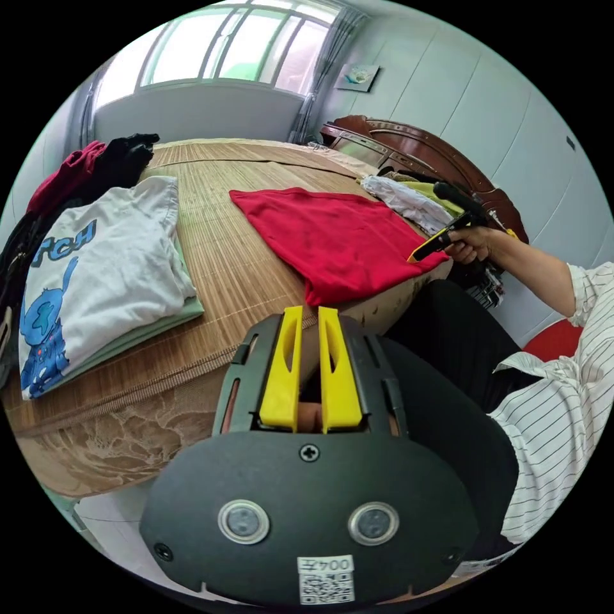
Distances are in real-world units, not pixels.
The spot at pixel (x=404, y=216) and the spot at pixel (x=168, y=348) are 0.963 meters apart.
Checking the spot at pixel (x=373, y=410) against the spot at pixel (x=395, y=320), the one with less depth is the spot at pixel (x=373, y=410).
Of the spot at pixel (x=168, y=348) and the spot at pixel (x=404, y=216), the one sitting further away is the spot at pixel (x=404, y=216).
